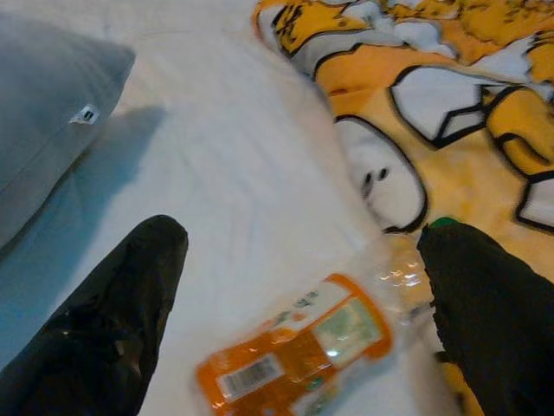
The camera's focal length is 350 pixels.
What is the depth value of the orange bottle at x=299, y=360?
Approximately 17.0 centimeters

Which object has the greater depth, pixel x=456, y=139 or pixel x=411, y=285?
Pixel x=456, y=139

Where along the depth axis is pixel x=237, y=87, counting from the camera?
Approximately 42.0 centimeters

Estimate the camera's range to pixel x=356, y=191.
Approximately 29.6 centimeters

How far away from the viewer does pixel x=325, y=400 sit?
Approximately 17.6 centimeters

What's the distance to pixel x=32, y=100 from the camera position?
Approximately 23.4 centimeters

